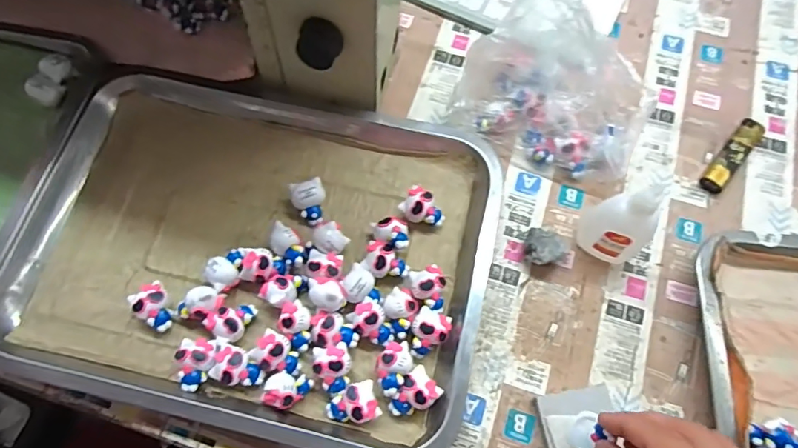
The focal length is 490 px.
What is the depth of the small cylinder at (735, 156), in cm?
40.9
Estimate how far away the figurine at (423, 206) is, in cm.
37.4
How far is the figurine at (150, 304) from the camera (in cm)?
34.8
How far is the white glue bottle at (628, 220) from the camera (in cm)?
34.2
